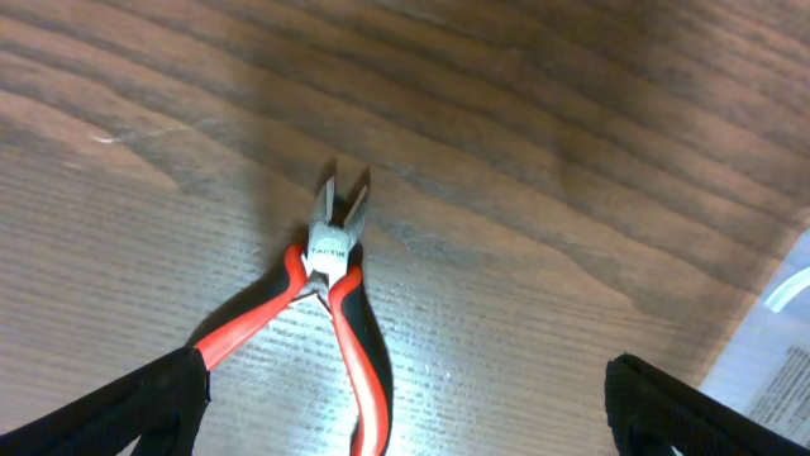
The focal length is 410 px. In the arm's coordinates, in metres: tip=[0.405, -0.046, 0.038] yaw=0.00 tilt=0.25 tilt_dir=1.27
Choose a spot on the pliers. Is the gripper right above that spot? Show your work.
Pliers: at (319, 278)
Going straight down, the gripper lands at: (393, 296)
Offset right in the image ≈ -0.025 m
Offset up in the image ≈ 0.007 m
Image right, in the arm's axes = (cos(yaw), sin(yaw)) = (cos(0.00), sin(0.00)) = (1.000, 0.000)
Image up, in the arm's axes = (-sin(yaw), cos(yaw)) = (0.000, 1.000)
Move = offset right · image right + offset up · image up = -0.025 · (1.000, 0.000) + 0.007 · (0.000, 1.000) = (-0.025, 0.007) m
New position = tip + move = (0.405, -0.046) + (-0.025, 0.007) = (0.380, -0.039) m
Distance to move = √((-0.025)² + 0.007²) = 0.026 m
Lined up (within 0.02 m)? 0.026 ≥ 0.02, so no
